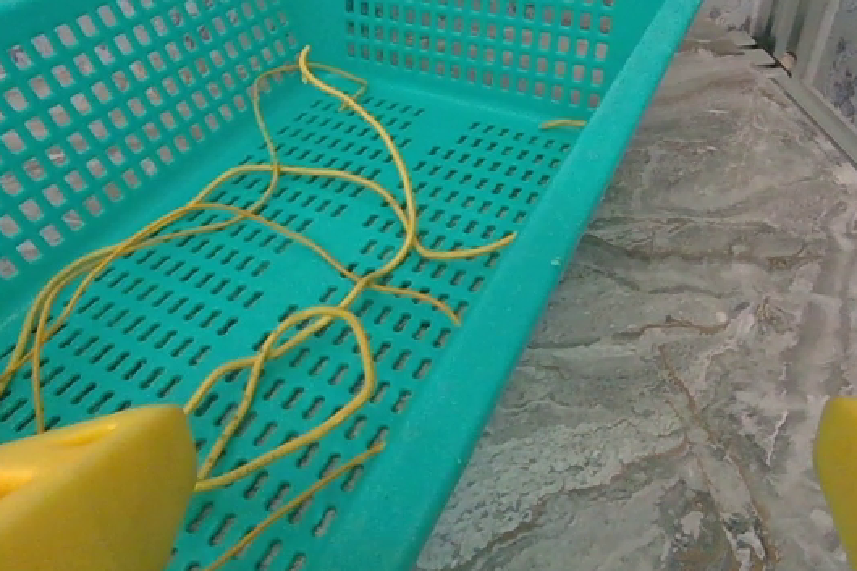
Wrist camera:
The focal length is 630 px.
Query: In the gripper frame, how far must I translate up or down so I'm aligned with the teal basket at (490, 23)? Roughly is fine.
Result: 12 millimeters up
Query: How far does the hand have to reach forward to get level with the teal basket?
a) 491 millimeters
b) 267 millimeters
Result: b) 267 millimeters
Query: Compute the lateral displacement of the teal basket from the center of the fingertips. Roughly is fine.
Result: 4 millimeters left
